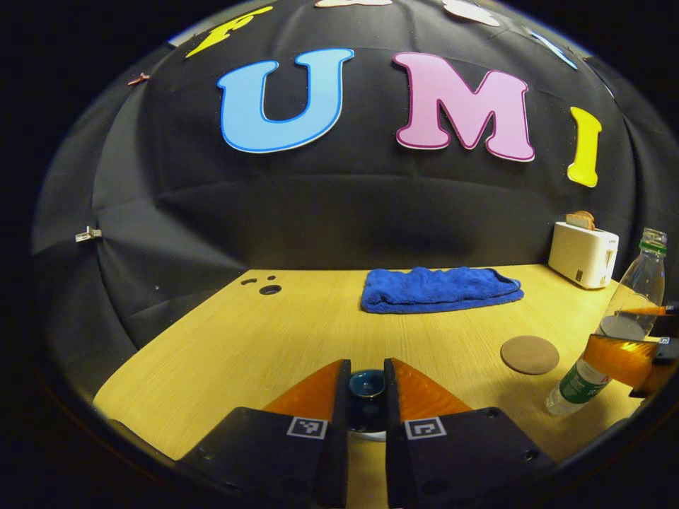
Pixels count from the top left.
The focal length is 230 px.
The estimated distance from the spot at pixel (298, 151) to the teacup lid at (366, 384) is 0.50 m.
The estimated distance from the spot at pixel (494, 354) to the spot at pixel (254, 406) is 0.32 m.
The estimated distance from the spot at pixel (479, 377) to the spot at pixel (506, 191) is 0.48 m.
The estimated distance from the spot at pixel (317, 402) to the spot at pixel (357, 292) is 0.44 m.
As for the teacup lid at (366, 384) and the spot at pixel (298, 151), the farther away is the spot at pixel (298, 151).
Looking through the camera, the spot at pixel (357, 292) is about 0.51 m away.
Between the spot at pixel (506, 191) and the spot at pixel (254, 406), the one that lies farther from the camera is the spot at pixel (506, 191).
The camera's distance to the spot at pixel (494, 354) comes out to 0.23 m.
